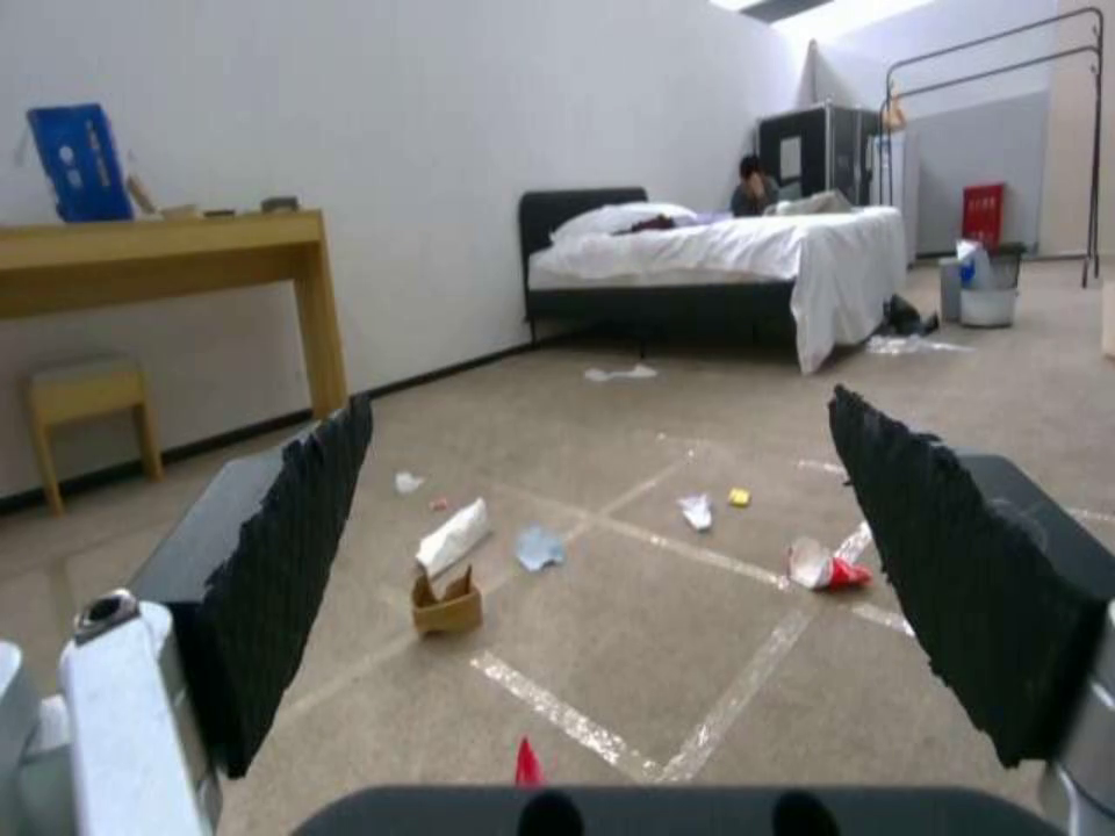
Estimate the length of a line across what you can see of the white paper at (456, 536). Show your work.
Real size ≈ 21.7 cm
Opposite edges: (421, 564), (486, 514)
Size in the image = √((486 − 421)² + (564 − 514)²) = 82 px
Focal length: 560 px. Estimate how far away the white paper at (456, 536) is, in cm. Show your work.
Depth = focal length × real size / size in the image = 560 × 21.7 / 82 = 148.2 cm
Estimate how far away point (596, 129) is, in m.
4.279
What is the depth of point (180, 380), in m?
2.510
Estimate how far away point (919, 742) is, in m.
0.786
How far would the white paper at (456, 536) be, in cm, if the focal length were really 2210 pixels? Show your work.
Depth = focal length × real size / size in the image = 2210 × 21.7 / 82 = 584.8 cm
